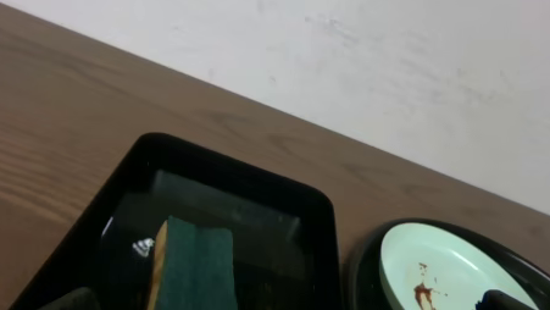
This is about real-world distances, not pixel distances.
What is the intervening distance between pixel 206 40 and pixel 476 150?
451 mm

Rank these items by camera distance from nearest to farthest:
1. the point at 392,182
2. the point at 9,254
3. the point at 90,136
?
the point at 9,254
the point at 90,136
the point at 392,182

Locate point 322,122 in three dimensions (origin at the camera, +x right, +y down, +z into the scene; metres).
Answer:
(0.073, -0.049, 0.606)

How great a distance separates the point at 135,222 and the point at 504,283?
377 millimetres

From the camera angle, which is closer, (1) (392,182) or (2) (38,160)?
(2) (38,160)

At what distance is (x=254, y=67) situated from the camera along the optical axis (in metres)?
0.56

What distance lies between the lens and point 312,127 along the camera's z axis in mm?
600

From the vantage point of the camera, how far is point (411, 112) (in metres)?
0.60

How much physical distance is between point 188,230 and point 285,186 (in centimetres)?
11.3

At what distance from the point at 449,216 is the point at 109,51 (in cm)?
51.8

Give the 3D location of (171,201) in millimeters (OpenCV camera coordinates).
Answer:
(-91, 41, 350)

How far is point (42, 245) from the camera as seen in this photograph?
271 mm

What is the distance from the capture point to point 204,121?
49.3 cm

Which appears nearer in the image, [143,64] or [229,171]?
[229,171]

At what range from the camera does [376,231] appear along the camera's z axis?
16.11 inches

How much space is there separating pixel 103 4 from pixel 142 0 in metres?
0.05

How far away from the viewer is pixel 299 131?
0.57 meters

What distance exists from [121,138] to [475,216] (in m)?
0.48

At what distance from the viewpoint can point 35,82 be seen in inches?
16.92

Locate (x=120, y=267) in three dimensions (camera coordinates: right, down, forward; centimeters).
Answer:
(-10.7, 7.9, 27.5)

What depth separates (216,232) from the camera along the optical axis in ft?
0.96

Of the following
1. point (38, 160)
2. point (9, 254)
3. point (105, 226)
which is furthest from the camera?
point (38, 160)

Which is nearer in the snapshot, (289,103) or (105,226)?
(105,226)
